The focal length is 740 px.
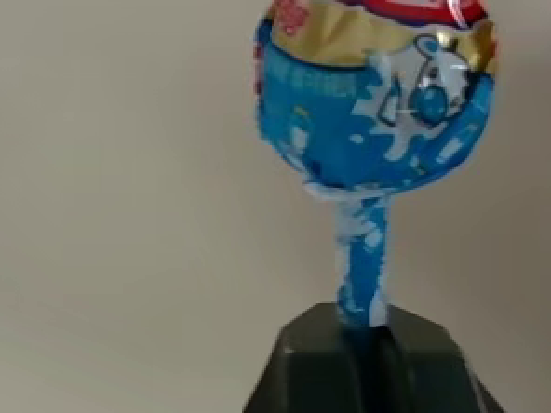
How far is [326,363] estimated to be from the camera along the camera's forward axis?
0.249 feet

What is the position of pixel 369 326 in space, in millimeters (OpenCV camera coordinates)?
(11, 14, 86)

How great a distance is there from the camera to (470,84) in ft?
0.269

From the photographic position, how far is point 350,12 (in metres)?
0.083

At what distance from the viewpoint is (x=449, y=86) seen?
0.081m

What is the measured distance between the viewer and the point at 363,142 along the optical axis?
8.2 cm

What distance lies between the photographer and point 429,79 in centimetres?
8.1

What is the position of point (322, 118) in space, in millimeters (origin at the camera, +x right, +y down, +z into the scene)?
(5, -10, 83)

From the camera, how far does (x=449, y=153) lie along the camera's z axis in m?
0.082

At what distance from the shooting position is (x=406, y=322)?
85 mm

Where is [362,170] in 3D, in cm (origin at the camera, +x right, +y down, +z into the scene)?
(1.0, -0.4, 8.2)

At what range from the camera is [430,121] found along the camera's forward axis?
81 mm
